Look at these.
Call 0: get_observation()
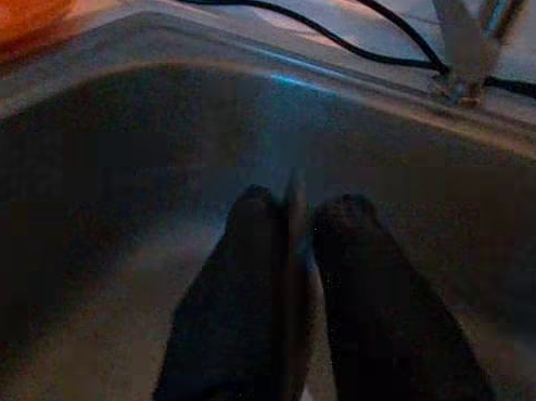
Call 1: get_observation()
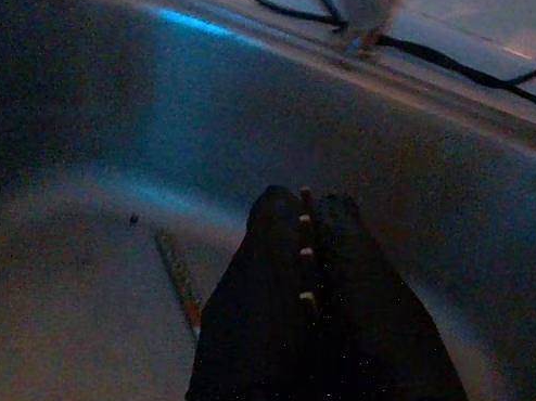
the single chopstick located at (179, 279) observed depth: 326 millimetres
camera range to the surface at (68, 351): 265 millimetres
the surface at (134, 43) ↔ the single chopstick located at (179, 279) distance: 172 millimetres
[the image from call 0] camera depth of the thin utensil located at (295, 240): 85 millimetres
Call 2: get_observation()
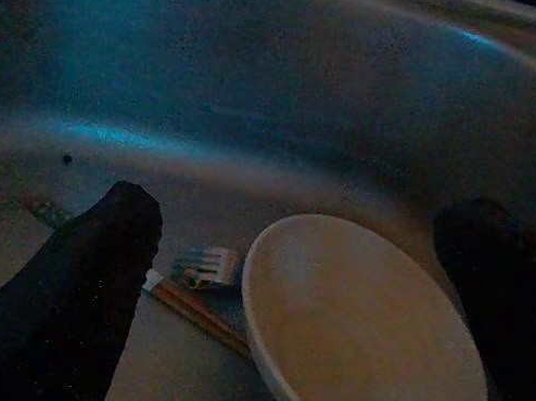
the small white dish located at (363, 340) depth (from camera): 287 millimetres
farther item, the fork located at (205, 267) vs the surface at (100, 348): the fork located at (205, 267)
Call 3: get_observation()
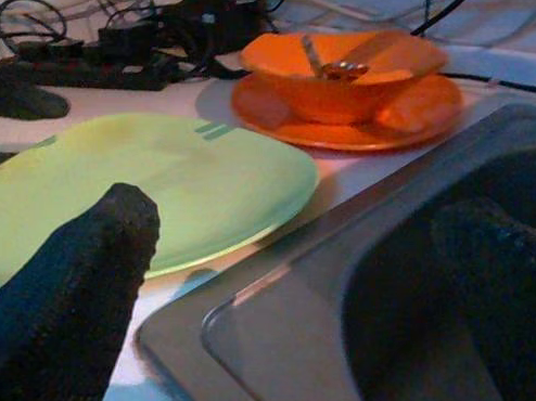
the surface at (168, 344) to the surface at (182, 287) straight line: 39 millimetres
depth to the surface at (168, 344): 187 millimetres
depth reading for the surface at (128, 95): 512 millimetres
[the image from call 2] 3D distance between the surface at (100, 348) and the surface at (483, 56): 297 millimetres
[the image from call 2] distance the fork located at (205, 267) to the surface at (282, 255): 57 millimetres
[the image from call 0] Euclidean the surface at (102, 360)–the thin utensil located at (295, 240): 249 millimetres
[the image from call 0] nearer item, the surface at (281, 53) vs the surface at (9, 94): the surface at (9, 94)
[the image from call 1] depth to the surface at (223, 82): 301 millimetres
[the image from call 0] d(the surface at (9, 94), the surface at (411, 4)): 291 millimetres
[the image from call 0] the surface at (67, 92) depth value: 244 millimetres
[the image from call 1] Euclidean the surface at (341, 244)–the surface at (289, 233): 9 millimetres
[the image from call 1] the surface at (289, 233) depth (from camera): 77 millimetres
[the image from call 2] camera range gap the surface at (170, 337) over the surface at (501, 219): 189 millimetres
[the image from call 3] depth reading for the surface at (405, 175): 313 millimetres
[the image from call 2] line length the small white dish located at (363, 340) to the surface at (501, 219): 222 millimetres
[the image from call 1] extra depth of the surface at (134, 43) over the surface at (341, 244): 216 millimetres
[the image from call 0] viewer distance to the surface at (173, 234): 346 millimetres
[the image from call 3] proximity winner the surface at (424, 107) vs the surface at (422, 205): the surface at (422, 205)
